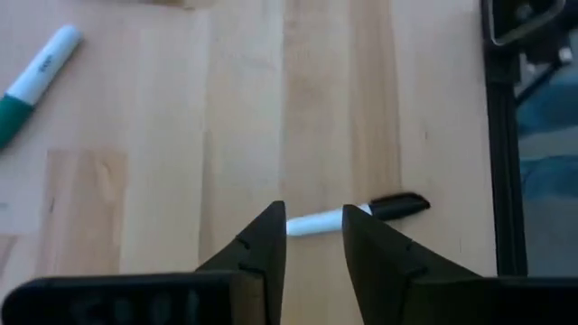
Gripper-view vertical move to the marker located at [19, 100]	up
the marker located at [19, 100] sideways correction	left by 15.9 centimeters
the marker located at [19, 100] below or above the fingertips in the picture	above
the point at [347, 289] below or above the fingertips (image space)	below
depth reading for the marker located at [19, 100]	15.8 centimeters
